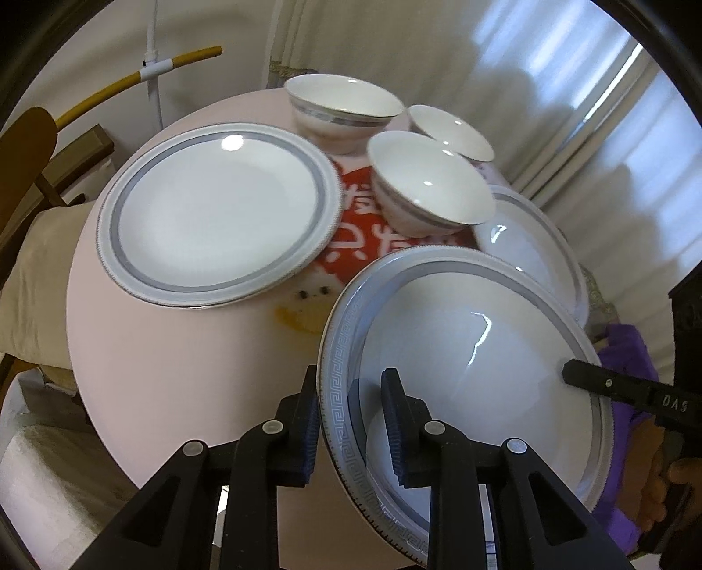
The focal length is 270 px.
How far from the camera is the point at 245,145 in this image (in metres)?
0.28

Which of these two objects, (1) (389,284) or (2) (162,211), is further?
(2) (162,211)

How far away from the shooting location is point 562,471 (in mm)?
118

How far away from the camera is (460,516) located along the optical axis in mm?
46

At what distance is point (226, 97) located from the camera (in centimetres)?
111.2

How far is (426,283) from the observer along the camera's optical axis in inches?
6.26

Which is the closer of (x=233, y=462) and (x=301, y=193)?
(x=233, y=462)

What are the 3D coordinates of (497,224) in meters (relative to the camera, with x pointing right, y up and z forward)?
(0.190, 0.114, 0.326)

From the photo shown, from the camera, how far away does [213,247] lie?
23.8 centimetres

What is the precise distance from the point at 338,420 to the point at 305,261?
0.525 feet

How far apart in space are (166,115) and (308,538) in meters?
1.67

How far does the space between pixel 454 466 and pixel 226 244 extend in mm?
257

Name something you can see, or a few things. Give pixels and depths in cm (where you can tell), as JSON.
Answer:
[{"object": "round pink table", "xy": [176, 360], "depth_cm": 18.6}, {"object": "grey band", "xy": [341, 387]}]

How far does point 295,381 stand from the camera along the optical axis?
0.680 ft

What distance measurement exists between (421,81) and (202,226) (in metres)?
1.07

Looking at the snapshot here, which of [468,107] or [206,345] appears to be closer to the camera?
[206,345]

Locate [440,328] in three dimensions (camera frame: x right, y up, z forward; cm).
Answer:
(5.1, -1.1, 16.1)

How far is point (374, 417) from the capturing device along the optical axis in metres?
0.11
